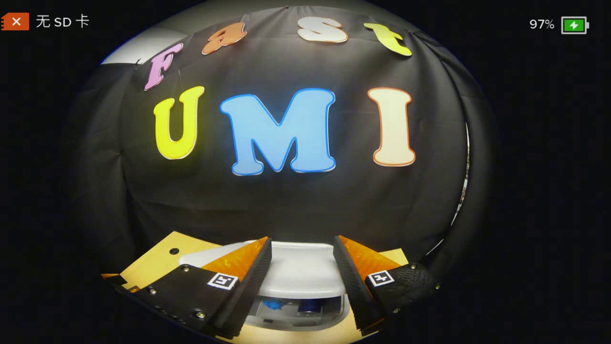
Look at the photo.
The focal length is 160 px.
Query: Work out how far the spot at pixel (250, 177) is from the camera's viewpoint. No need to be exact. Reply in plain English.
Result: Looks like 0.47 meters.
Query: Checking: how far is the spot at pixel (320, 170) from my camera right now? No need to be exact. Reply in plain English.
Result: Looks like 0.46 meters.
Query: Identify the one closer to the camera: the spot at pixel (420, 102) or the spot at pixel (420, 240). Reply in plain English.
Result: It looks like the spot at pixel (420, 102) is nearer.
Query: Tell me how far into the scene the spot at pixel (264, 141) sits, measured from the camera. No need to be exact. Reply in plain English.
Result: Somewhere near 0.43 meters.
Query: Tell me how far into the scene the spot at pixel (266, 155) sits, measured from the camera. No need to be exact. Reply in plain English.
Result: 0.44 meters from the camera.
